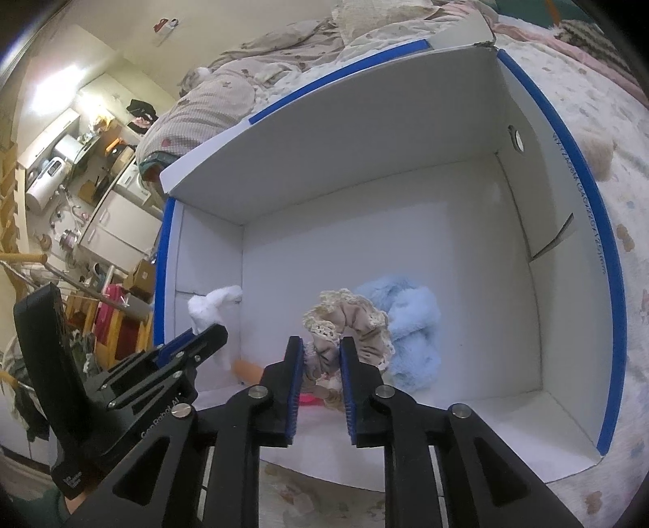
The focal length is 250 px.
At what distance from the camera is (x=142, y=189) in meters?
2.12

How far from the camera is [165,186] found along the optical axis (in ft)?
0.76

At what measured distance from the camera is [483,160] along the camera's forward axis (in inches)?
7.00

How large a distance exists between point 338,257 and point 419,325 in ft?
0.41

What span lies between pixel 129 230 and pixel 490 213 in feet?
9.40

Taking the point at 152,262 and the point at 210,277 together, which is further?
the point at 152,262

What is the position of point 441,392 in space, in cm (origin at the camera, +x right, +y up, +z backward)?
(9.7, -9.1, -17.3)

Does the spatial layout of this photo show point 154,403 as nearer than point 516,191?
Yes

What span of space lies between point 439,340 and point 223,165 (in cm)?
24.6

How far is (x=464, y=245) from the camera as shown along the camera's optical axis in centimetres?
18.4

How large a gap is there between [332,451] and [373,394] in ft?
0.25

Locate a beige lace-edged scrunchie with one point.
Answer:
[349, 321]

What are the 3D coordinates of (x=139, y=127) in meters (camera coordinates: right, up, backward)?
(-2.224, 1.866, -1.970)

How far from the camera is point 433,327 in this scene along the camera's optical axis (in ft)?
0.47

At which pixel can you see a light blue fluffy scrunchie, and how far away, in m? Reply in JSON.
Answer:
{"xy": [410, 321], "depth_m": 0.139}

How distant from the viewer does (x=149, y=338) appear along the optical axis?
1.19 meters

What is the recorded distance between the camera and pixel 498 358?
15.5 centimetres

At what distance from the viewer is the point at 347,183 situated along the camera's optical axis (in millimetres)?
246
